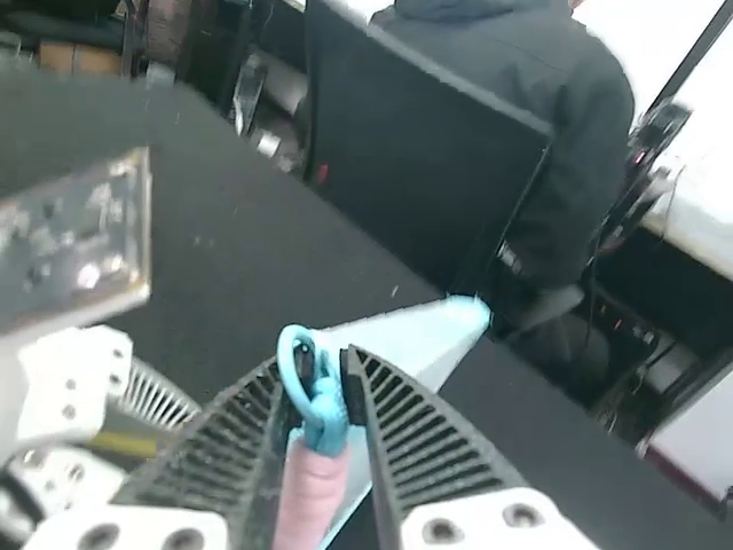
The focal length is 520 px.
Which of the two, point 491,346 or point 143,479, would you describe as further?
point 491,346

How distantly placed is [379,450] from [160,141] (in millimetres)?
524

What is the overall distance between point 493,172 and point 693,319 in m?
0.937

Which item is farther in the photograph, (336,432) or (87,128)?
(87,128)

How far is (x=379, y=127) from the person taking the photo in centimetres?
66.8

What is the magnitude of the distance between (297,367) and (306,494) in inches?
1.25

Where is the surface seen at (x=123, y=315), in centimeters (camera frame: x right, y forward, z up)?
(-15.6, 34.3, -3.0)

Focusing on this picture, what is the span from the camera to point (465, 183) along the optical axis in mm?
630

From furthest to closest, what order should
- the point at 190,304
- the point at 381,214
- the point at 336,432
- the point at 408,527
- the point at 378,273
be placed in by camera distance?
the point at 381,214 → the point at 378,273 → the point at 190,304 → the point at 336,432 → the point at 408,527

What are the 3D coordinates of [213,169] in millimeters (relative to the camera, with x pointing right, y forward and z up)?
(-152, 540, 105)

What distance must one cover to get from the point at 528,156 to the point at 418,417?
52.4 centimetres

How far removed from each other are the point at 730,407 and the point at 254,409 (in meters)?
1.485

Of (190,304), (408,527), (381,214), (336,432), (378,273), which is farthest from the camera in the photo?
(381,214)

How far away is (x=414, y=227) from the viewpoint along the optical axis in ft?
2.309

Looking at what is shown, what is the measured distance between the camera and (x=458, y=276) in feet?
2.289

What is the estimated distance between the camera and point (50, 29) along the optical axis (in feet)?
4.828

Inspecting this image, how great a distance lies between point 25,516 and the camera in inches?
5.20

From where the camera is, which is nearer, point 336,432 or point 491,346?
point 336,432

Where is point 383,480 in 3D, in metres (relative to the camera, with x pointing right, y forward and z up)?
(0.004, 0.085, -0.035)

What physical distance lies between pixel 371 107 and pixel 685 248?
94.3 centimetres

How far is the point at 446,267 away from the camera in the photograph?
2.303ft

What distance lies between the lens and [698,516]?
16.32 inches

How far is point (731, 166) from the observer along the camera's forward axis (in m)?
1.211
